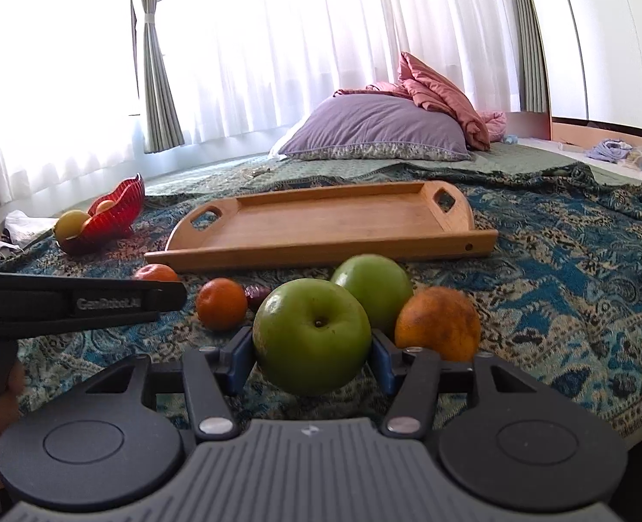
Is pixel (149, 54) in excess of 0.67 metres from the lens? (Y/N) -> Y
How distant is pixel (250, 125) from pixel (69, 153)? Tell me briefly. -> Estimated: 1.02 metres.
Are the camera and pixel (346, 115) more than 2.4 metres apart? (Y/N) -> N
